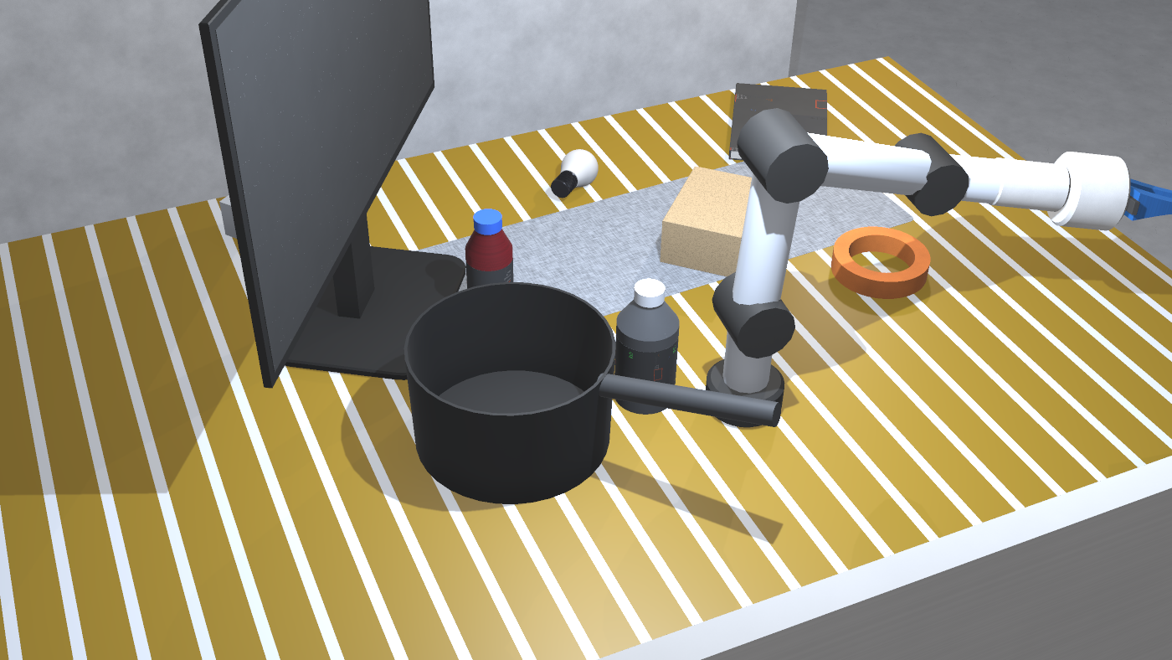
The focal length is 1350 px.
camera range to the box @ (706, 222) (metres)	1.5
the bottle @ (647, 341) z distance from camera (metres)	1.3
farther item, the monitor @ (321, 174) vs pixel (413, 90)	pixel (413, 90)
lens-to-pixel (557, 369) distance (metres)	1.4
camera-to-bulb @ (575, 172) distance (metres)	1.7
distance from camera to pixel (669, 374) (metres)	1.4
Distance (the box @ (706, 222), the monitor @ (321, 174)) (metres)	0.5
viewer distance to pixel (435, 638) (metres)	1.1
